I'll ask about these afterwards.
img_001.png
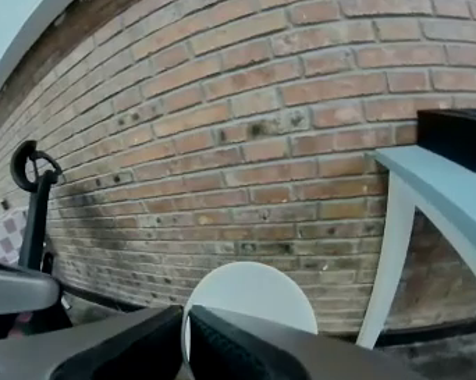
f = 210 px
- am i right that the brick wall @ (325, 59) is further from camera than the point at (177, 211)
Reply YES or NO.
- NO
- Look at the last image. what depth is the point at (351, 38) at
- approx. 40.9 cm
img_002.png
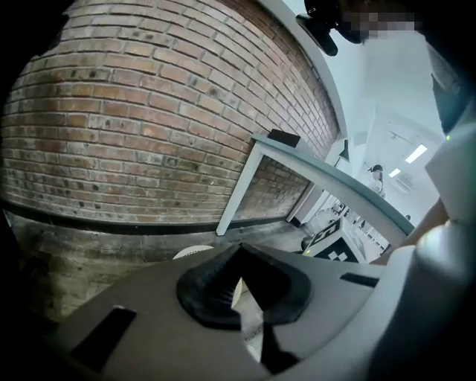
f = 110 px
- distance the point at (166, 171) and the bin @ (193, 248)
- approx. 36.7 cm
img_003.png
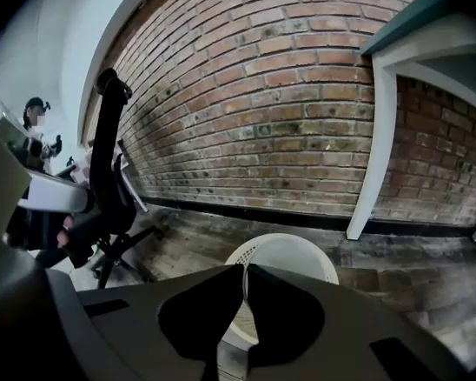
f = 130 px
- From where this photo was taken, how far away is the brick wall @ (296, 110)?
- approx. 38.9 cm
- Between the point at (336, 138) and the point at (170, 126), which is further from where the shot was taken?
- the point at (170, 126)
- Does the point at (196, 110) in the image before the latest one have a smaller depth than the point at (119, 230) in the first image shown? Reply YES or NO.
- YES
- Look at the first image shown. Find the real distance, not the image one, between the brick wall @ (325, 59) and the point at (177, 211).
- approx. 58.2 cm
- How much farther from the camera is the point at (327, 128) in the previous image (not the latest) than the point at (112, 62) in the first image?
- 40.6 cm
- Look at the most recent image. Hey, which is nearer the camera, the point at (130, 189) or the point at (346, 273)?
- the point at (346, 273)
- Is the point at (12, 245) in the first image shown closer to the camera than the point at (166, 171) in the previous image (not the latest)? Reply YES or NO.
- NO
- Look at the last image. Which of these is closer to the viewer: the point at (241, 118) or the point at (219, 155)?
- the point at (241, 118)
